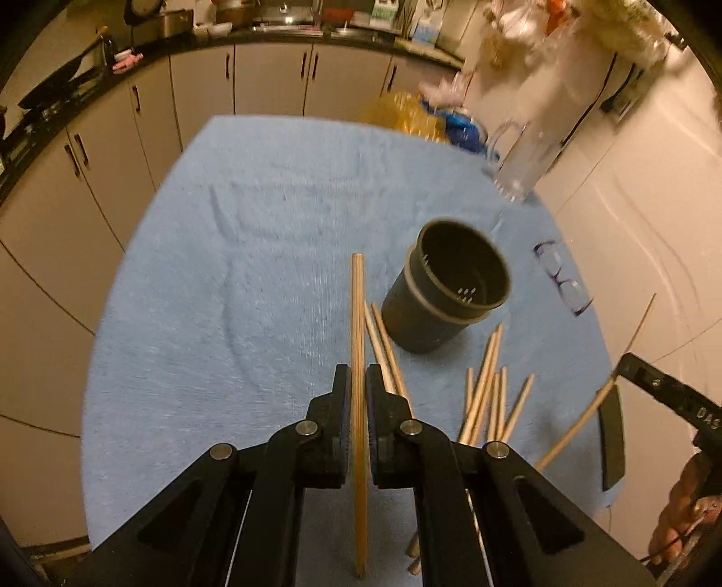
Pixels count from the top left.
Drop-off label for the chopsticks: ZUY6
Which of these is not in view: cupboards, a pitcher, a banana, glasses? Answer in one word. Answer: Banana
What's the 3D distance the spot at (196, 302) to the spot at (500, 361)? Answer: 0.317 metres
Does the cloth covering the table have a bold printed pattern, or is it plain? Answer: It is plain, with just a few soft creases.
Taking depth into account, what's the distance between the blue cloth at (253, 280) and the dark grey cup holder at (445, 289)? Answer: 0.178 metres
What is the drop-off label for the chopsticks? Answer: ZUY6
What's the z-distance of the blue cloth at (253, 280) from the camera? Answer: 0.255 metres
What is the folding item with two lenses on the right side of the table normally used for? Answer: It is worn on the face to help someone see more clearly.
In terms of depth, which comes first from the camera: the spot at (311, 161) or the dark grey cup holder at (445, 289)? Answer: the dark grey cup holder at (445, 289)
